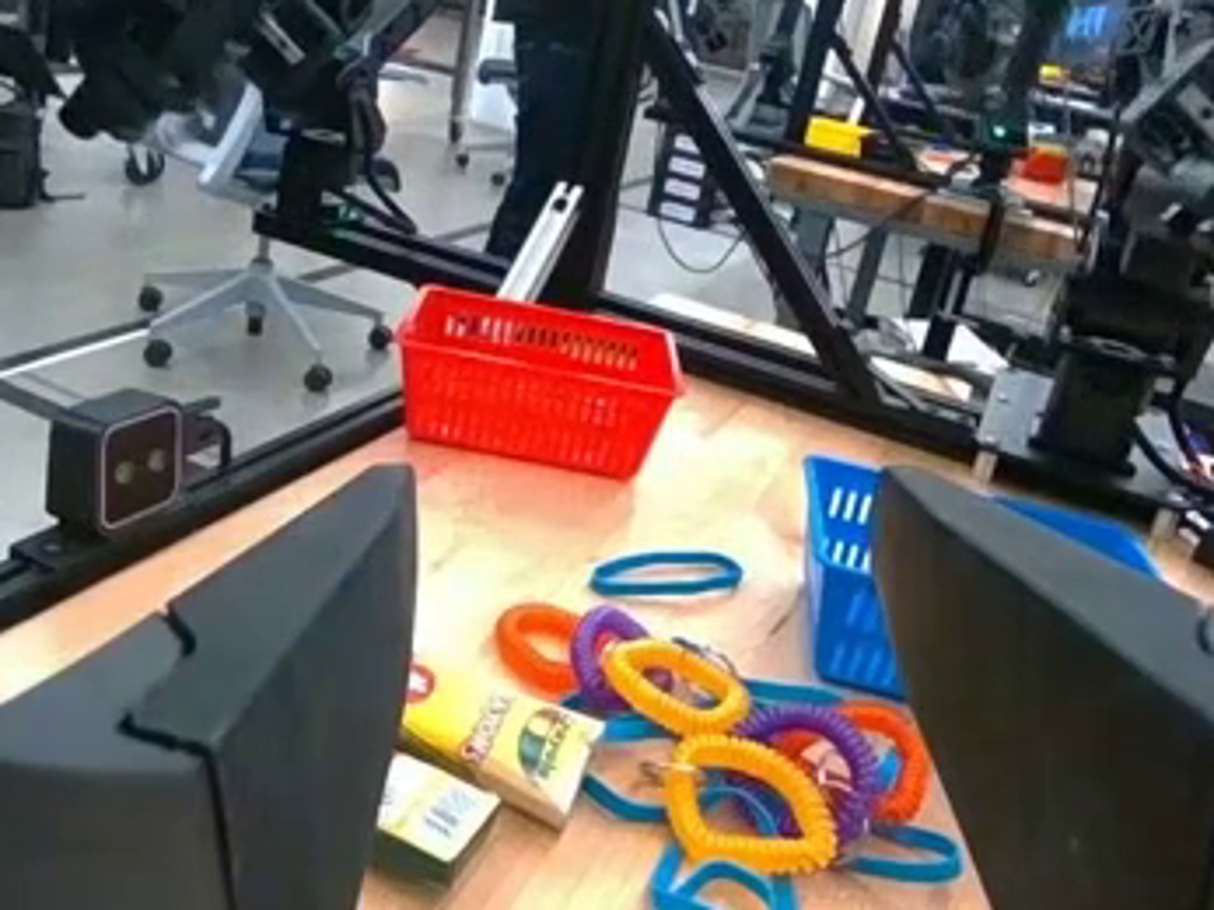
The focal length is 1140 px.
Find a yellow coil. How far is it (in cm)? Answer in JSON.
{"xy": [781, 855], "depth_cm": 34.1}
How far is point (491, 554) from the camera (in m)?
0.51
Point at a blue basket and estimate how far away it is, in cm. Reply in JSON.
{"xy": [851, 645], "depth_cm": 45.2}
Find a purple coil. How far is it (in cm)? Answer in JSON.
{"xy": [774, 719], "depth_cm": 38.4}
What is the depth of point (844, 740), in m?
0.38
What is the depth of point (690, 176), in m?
2.22
